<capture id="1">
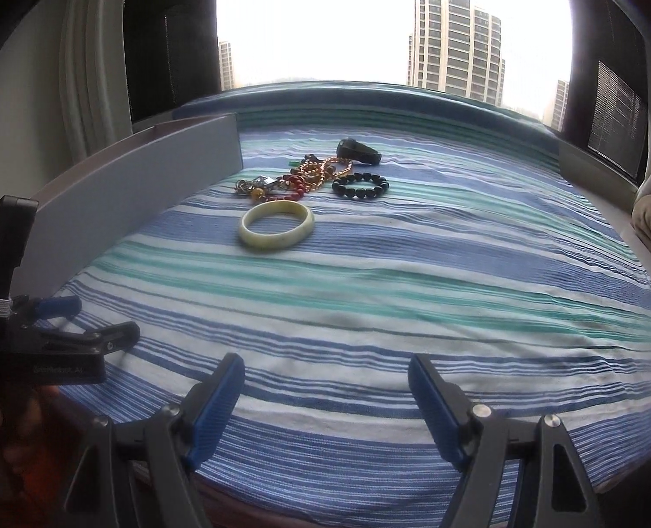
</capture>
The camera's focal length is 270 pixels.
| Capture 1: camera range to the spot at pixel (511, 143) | 22.0 in |
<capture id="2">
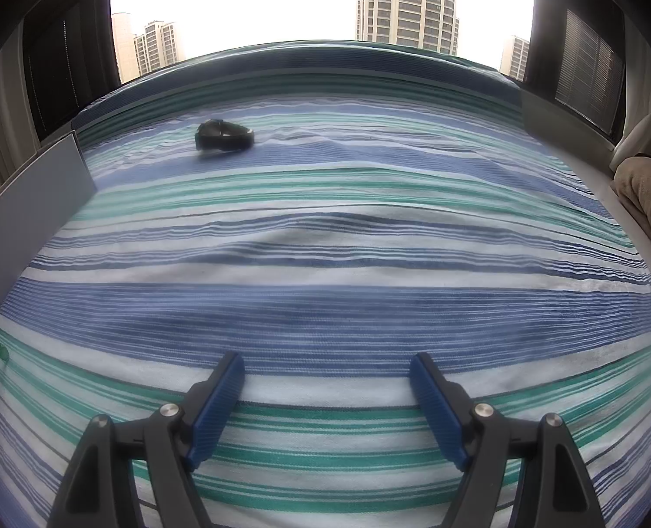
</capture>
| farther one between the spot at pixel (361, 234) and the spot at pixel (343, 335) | the spot at pixel (361, 234) |
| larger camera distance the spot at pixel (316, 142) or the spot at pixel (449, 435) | the spot at pixel (316, 142) |
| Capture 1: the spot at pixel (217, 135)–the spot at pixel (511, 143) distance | 28.6 in |
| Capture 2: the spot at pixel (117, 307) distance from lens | 5.1 in |
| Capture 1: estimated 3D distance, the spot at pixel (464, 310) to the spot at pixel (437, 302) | 0.9 in |
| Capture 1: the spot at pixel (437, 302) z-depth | 7.3 in |
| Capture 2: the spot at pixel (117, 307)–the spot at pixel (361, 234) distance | 6.6 in |
